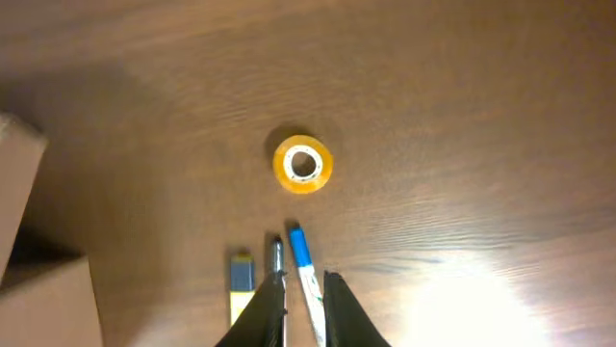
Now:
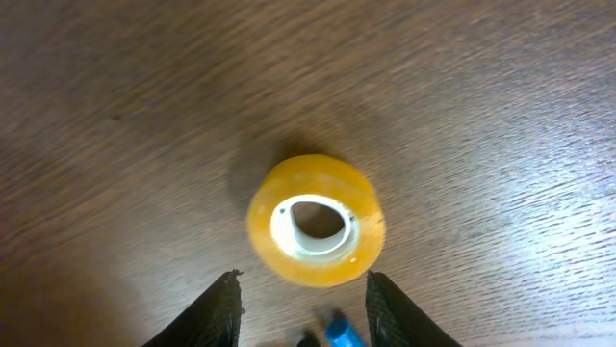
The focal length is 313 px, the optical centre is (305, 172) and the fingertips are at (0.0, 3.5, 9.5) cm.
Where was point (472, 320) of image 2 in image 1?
[362, 240]
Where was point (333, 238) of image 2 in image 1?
[308, 174]
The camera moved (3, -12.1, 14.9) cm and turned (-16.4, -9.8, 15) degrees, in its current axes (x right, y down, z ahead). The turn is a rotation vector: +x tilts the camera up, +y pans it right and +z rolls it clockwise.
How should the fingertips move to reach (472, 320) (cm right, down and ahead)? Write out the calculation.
In image 1: (362, 240)
Lens distortion: small
Without the rotation = (362, 240) rotated by (16.4, 9.8, -15) degrees = (423, 126)
Parallax in y = 126 - 320 = -194 px
Pixels from centre = 126 - 172 = -46 px
Depth = (focal length * move down - pixels from centre * move ahead) / parallax = (313 * (-12.1) - (-46) * 14.9) / (-194) = (-3787.3 - (-685.4)) / (-194) = -3101.9 / (-194) = 16.0 cm
Right of the camera = (x - centre x) * depth / focal length = (472 - 305) * 16.0 / 313 = 8.5 cm
Down from the camera = (y - centre y) * depth / focal length = (320 - 172) * 16.0 / 313 = 7.6 cm
Offset = (right, down, depth) - fingertips = (8.5, 7.6, 16.0) - (0.0, 3.5, 9.5) = (8.5, 4.1, 6.5) cm
Is that point where the fingertips would close? no
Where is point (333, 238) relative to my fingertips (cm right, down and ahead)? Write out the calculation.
In image 1: (308, 174)
Lens distortion: small
Without the rotation = (308, 174) rotated by (16.4, 9.8, -15) degrees = (351, 74)
Parallax in y = 74 - 238 = -164 px
Pixels from centre = 74 - 172 = -98 px
Depth = (focal length * move down - pixels from centre * move ahead) / parallax = (313 * (-12.1) - (-98) * 14.9) / (-164) = (-3787.3 - (-1460.2)) / (-164) = -2327.1 / (-164) = 14.2 cm
Right of the camera = (x - centre x) * depth / focal length = (333 - 305) * 14.2 / 313 = 1.3 cm
Down from the camera = (y - centre y) * depth / focal length = (238 - 172) * 14.2 / 313 = 3.0 cm
Offset = (right, down, depth) - fingertips = (1.3, 3.0, 14.2) - (0.0, 3.5, 9.5) = (1.3, -0.5, 4.7) cm
Is that point where the fingertips would close? no
